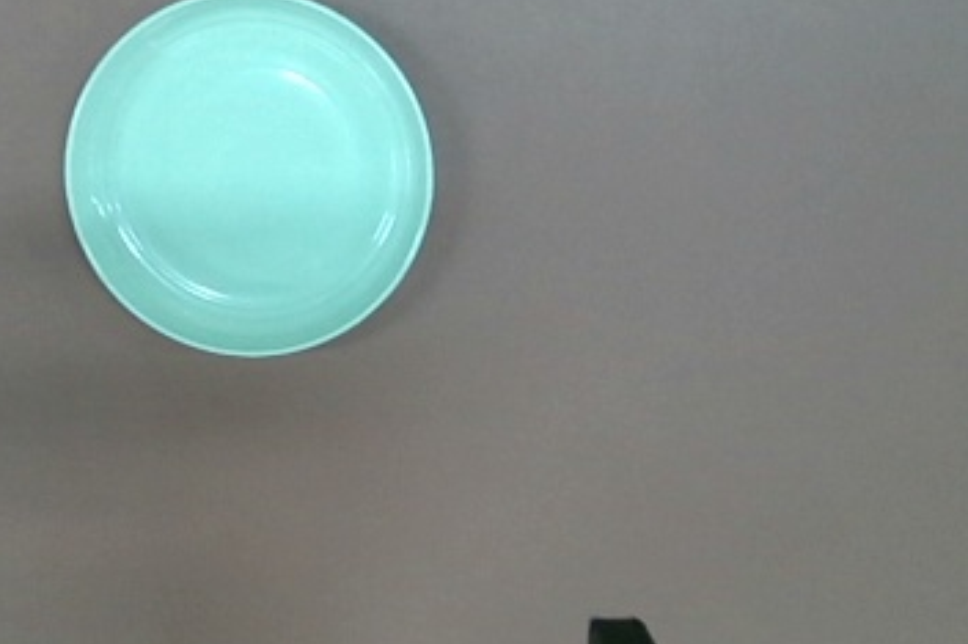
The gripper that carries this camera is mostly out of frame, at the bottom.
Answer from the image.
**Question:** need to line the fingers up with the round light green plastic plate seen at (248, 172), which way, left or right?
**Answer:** left

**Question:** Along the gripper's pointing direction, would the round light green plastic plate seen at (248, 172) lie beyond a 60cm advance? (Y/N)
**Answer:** N

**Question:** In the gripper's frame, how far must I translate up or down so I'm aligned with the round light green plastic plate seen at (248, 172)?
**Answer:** up: 5.4cm

